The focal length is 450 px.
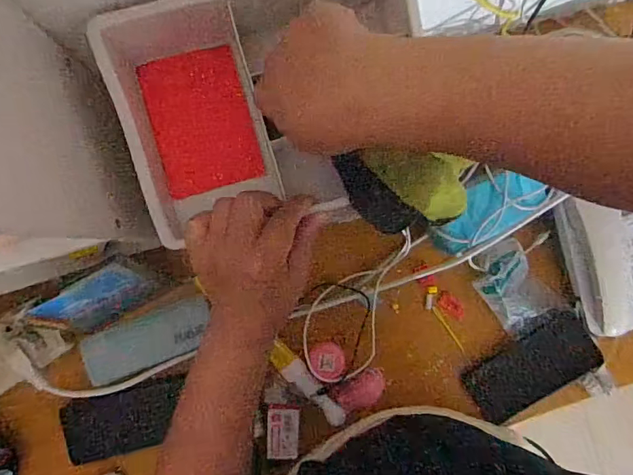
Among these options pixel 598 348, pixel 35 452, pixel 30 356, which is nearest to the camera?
pixel 30 356

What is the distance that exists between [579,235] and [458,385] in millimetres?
243

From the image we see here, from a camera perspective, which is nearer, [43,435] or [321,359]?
[321,359]

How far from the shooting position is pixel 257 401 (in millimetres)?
557

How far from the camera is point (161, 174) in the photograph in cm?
36.6

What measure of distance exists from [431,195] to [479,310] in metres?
0.247

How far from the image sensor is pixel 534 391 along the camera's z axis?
591mm

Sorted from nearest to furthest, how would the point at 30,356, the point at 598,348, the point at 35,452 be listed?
the point at 30,356, the point at 598,348, the point at 35,452

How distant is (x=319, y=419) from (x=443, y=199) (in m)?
0.310

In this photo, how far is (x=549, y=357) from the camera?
0.592 metres

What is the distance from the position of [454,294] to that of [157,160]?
42.1 cm

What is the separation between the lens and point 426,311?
599 millimetres

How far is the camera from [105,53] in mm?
311

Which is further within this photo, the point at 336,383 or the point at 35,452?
the point at 35,452

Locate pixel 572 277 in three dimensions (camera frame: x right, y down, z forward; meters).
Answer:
(0.331, 0.052, 0.583)

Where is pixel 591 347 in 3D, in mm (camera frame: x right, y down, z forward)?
(356, 143, 585)

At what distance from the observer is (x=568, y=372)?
0.592 metres

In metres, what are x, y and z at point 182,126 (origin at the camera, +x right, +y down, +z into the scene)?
(-0.109, -0.090, 0.367)

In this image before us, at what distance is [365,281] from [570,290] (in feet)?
0.889

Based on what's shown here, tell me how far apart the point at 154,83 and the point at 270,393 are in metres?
0.379

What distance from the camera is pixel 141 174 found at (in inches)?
12.90

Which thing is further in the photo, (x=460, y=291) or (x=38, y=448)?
(x=38, y=448)

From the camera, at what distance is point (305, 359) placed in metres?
0.558
